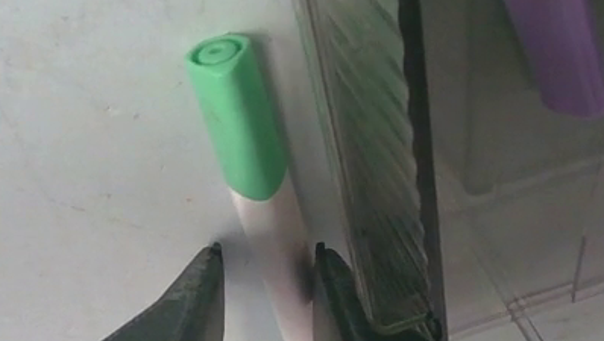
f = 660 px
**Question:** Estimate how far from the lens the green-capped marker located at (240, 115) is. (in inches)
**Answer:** 4.6 in

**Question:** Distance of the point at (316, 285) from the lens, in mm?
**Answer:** 135 mm

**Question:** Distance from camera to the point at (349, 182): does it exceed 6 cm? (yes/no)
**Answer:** yes

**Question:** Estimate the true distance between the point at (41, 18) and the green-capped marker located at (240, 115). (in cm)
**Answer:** 3.7 cm

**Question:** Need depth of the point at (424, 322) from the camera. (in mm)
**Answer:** 115 mm

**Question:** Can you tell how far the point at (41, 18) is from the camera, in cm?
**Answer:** 10.6 cm

